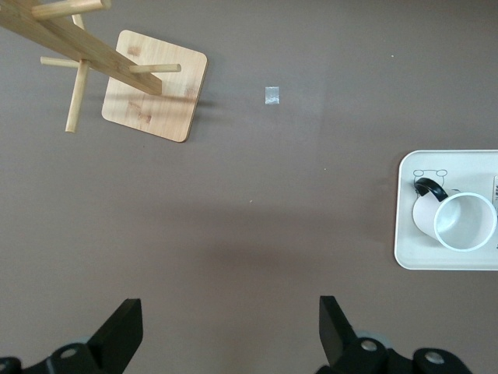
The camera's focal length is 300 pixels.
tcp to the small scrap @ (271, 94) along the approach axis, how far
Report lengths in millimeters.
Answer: Approx. 385 millimeters
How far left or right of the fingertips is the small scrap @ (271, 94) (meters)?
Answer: Right by 0.046 meters
